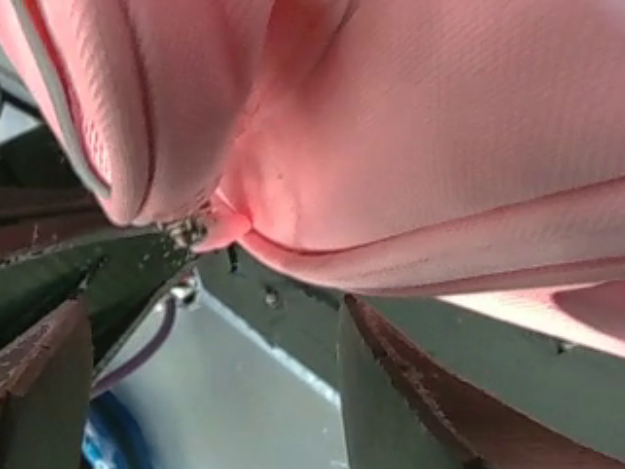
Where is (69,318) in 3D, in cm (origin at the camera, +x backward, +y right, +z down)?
(-12.5, -4.1, 1.4)

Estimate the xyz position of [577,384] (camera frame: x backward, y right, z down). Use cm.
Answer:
(-21.9, 7.2, 4.1)

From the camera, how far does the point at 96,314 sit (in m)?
0.220

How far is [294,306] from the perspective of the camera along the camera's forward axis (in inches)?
13.17

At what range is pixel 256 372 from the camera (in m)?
0.413

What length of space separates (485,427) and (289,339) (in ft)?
0.887

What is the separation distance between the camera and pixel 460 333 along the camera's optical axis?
25.0cm

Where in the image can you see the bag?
(489, 28)

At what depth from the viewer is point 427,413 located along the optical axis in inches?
3.64

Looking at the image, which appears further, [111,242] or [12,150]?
[12,150]

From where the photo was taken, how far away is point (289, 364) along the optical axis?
37.2 centimetres

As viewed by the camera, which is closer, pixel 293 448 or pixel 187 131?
pixel 187 131

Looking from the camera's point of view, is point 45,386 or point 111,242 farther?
point 111,242

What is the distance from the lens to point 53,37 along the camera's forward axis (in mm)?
114

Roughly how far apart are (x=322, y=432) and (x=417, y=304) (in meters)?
0.141

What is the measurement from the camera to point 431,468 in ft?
0.276

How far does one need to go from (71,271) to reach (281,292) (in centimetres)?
14.3

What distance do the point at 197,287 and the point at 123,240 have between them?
0.711 ft
